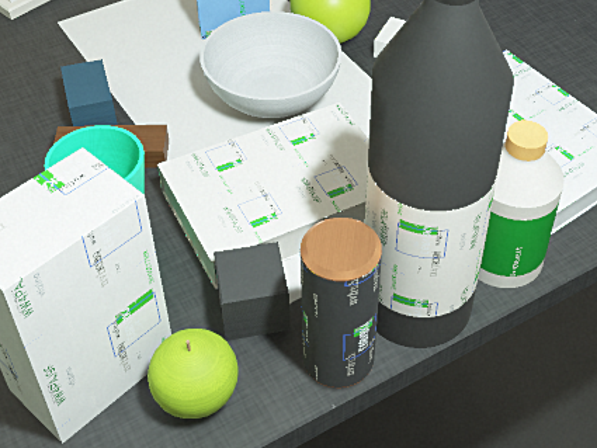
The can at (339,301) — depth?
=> about 60.9 cm
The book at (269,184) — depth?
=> about 78.0 cm
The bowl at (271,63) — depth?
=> about 92.6 cm
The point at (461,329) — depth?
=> about 71.8 cm
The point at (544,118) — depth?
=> about 83.7 cm
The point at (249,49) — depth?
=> about 92.2 cm
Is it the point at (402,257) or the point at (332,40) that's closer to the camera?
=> the point at (402,257)
